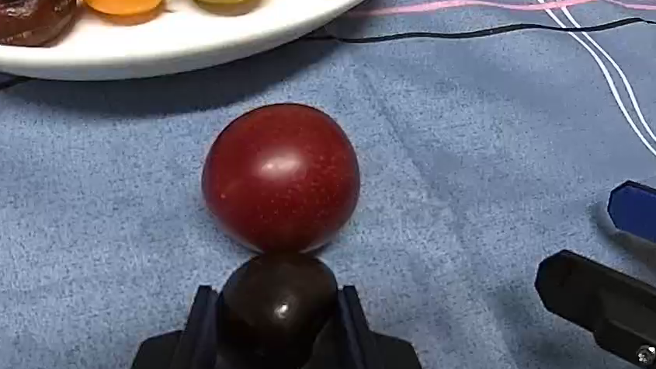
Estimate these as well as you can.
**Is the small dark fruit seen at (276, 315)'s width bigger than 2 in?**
No.

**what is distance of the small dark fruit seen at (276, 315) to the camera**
About 106 mm.

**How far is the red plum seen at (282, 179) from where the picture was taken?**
About 115 mm.

